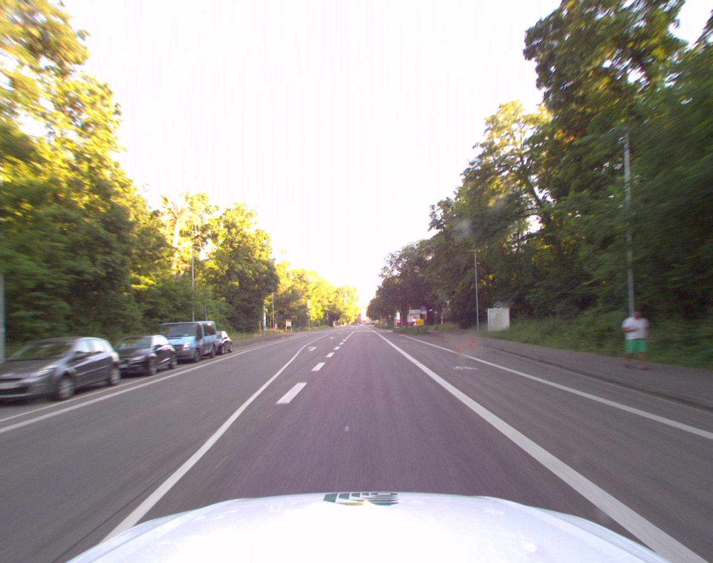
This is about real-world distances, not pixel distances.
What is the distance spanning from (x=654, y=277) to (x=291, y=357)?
50.2 ft

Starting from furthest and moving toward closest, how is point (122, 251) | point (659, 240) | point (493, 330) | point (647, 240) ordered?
point (493, 330)
point (122, 251)
point (647, 240)
point (659, 240)

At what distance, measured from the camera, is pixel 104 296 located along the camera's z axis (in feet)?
87.0

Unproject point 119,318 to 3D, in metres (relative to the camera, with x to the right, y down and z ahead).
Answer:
(-14.57, 2.32, 27.65)

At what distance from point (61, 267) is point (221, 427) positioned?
21.0 m

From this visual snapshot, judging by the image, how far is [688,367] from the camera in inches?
488

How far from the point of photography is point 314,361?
17640 millimetres

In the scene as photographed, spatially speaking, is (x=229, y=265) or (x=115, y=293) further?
(x=229, y=265)

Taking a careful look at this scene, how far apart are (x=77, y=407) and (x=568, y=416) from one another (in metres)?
9.24

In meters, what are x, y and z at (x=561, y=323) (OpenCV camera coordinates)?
(13.34, 2.75, 29.39)

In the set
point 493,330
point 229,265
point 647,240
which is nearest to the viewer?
point 647,240

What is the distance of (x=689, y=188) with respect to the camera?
11443 mm

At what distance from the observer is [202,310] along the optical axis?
1514 inches

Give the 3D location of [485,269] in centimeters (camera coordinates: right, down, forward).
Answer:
(1406, -108, 4976)

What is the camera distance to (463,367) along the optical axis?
48.1 ft

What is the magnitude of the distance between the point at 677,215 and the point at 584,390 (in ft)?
20.0

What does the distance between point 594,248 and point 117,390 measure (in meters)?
24.0

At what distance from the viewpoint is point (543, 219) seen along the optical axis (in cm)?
3550

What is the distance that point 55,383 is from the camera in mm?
10104

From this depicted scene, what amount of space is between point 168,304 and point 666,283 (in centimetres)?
3215

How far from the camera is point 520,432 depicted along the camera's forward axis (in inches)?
237

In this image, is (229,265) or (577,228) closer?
(577,228)

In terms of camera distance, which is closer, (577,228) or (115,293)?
(577,228)
